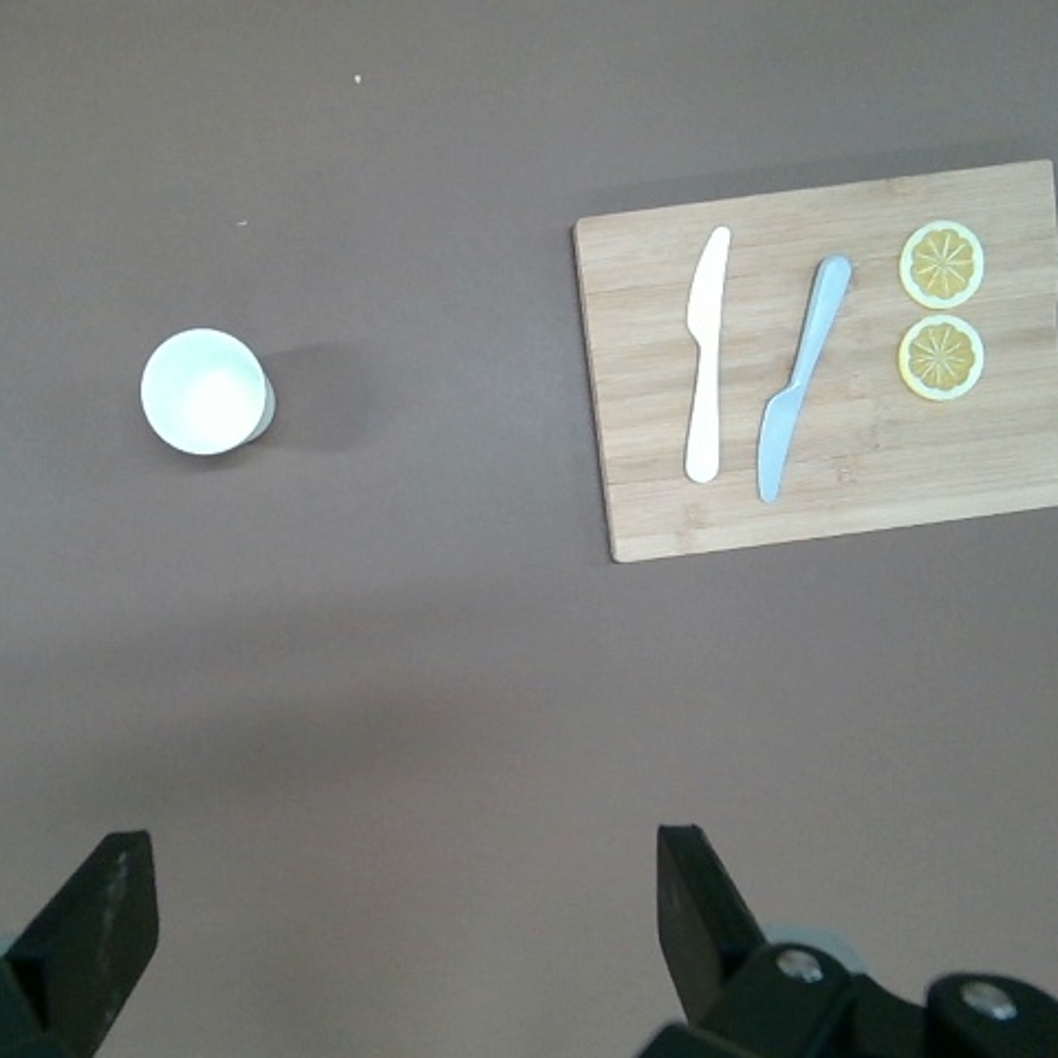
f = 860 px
required jaw opening for the white cup	8 cm
the white cup camera depth	56 cm
